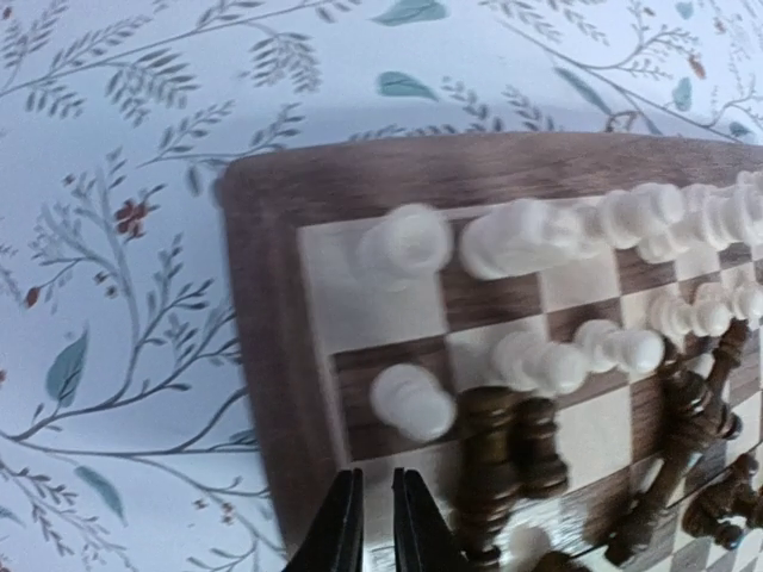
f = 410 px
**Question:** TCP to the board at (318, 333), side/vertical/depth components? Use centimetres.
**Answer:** 1.5 centimeters left, 3.2 centimeters up and 2.3 centimeters forward in the hand's frame.

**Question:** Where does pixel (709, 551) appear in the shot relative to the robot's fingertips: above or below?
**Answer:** Pixel (709, 551) appears below the robot's fingertips in the shot.

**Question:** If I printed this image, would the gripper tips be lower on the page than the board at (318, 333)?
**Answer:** Yes.

